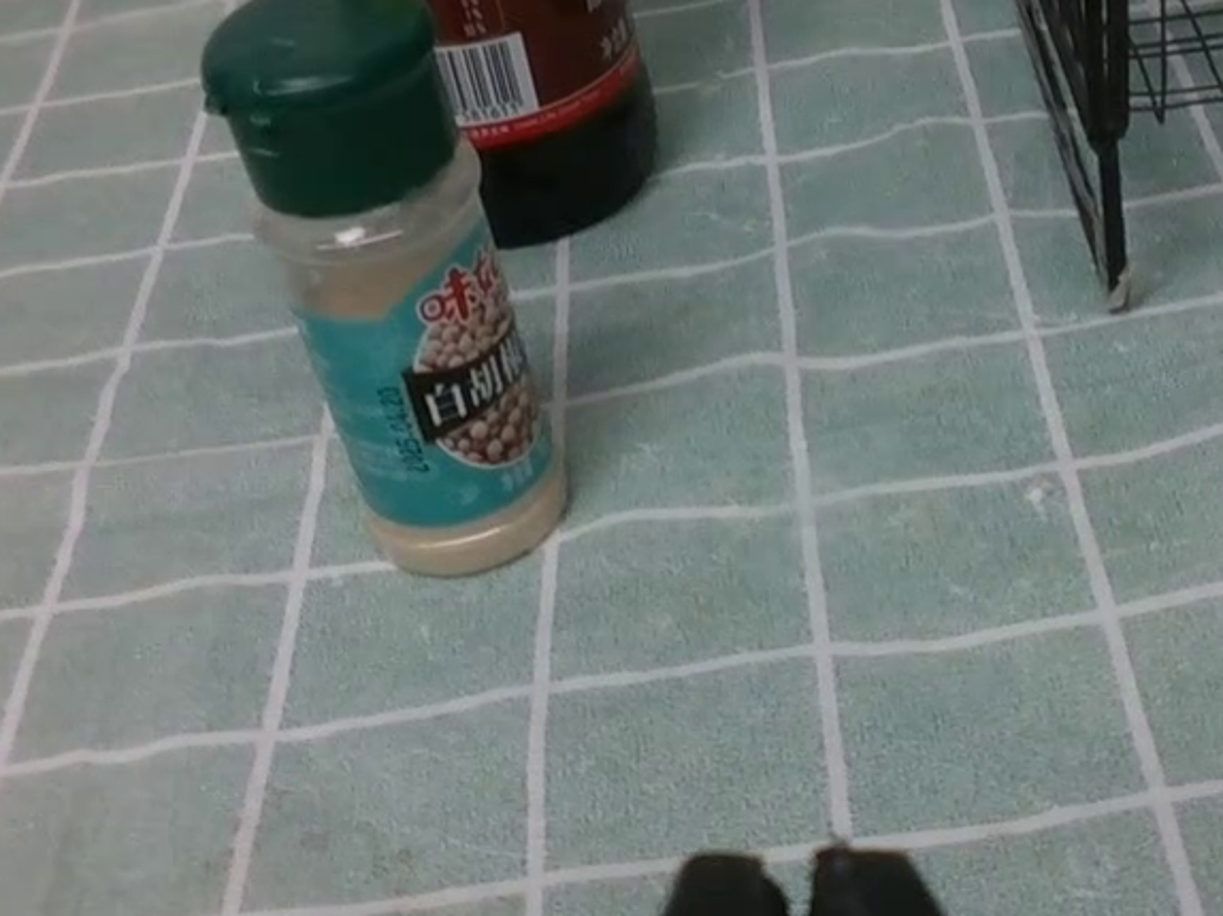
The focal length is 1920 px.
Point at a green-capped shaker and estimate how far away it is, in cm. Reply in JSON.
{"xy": [403, 286], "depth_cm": 31.0}
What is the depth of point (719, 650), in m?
0.327
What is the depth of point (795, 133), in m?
0.448
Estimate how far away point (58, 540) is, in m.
0.375
